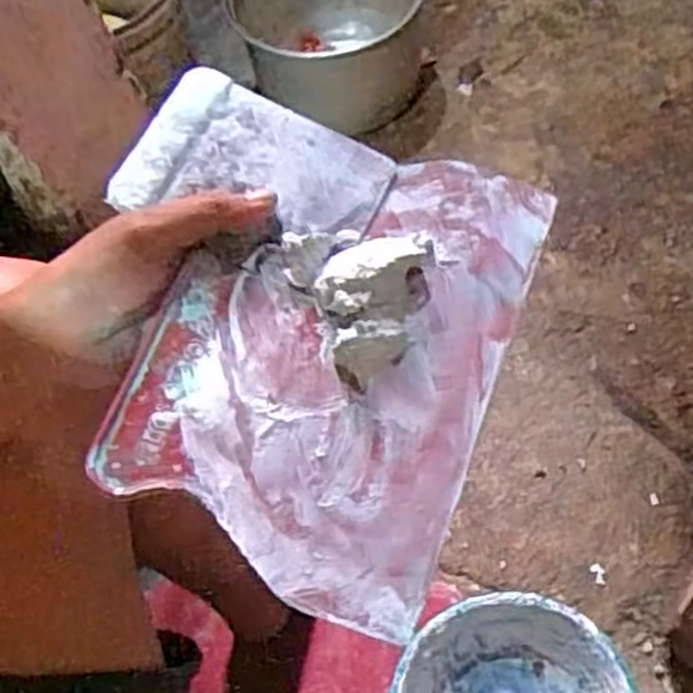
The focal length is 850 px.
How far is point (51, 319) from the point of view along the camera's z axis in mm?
365

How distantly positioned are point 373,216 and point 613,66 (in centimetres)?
87.5

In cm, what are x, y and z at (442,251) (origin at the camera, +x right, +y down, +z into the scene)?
(4.3, -4.1, 38.0)

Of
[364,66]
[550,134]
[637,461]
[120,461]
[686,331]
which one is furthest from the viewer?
[364,66]

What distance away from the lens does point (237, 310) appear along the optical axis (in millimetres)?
369

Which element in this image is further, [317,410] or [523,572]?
[523,572]

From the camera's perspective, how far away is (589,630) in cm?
68.8

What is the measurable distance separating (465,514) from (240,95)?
521mm

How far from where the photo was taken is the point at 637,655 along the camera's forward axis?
733 mm

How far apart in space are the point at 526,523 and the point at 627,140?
55.2 centimetres

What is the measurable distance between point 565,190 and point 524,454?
0.366m

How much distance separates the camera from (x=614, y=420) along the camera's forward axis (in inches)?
34.12

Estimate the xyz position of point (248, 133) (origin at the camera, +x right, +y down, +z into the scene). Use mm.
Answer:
(-42, -94, 398)

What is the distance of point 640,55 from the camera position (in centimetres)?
113.6

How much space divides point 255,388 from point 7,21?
52.5cm

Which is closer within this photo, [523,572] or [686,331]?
[523,572]

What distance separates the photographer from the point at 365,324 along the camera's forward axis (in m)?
0.355

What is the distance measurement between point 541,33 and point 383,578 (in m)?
1.023

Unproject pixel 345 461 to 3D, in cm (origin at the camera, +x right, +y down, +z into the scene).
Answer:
(0.0, 4.7, 34.5)

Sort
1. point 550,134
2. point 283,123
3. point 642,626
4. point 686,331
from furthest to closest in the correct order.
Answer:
point 550,134 → point 686,331 → point 642,626 → point 283,123

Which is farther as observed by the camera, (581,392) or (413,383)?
(581,392)

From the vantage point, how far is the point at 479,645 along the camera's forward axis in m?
0.745

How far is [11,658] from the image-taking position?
45.4 cm
